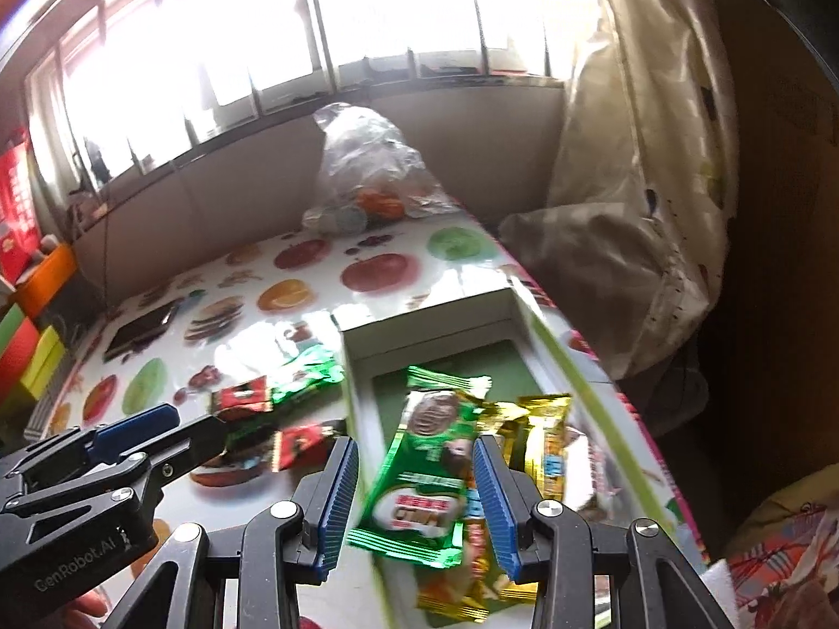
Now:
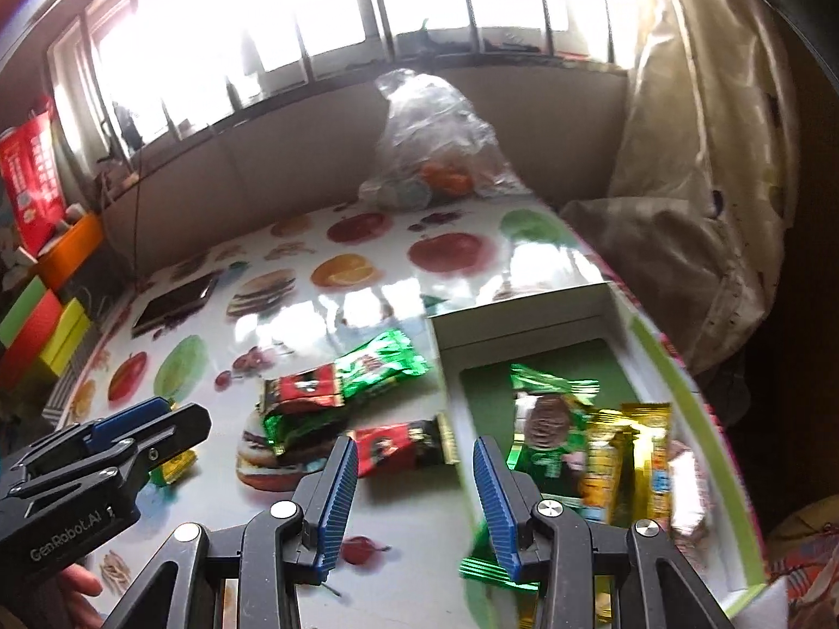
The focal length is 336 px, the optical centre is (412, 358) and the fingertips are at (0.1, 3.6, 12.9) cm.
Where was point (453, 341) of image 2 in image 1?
[366, 351]
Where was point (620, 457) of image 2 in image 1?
[510, 444]
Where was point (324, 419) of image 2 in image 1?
[256, 423]
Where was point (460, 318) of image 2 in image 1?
[371, 330]
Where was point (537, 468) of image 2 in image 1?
[418, 453]
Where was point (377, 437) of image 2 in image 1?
[297, 435]
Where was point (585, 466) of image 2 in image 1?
[467, 452]
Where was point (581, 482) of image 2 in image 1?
[463, 466]
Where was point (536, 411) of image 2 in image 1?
[423, 405]
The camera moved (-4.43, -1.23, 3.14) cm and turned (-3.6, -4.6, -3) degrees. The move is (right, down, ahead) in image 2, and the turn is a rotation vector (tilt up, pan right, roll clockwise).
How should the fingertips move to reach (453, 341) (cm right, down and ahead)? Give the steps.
In image 1: (366, 351)
Lens distortion: small
Corrected for the turn = (366, 351) rotated by (3.6, 4.6, 3) degrees = (394, 328)
Shift in x = 394 - 453 = -59 px
Pixels from centre = 394 - 412 = -18 px
Depth = (focal length * move right - pixels from centre * move ahead) / shift = (336 * (-4.43) - (-18) * 3.14) / (-59) = (-1488.48 - (-56.52)) / (-59) = -1431.96 / (-59) = 24.3 cm
Right of the camera = (x - centre x) * depth / focal length = (453 - 412) * 24.3 / 336 = 3.0 cm
Down from the camera = (y - centre y) * depth / focal length = (341 - 358) * 24.3 / 336 = -1.2 cm
From the fingertips = (right, down, depth) - fingertips = (3.0, -1.2, 24.3) - (0.1, 3.6, 12.9) = (2.9, -4.8, 11.4) cm
Between the fingers? no
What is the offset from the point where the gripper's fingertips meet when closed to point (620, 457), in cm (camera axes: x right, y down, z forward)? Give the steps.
In image 1: (510, 444)
Lens distortion: too large to triangulate
Depth by eye ~ 15.2 cm
Right of the camera ~ 11.3 cm
Down from the camera ~ 5.4 cm
From the fingertips = (right, down, depth) - fingertips = (11.3, 5.4, 15.2) - (0.1, 3.6, 12.9) = (11.2, 1.8, 2.3) cm
Between the fingers? no
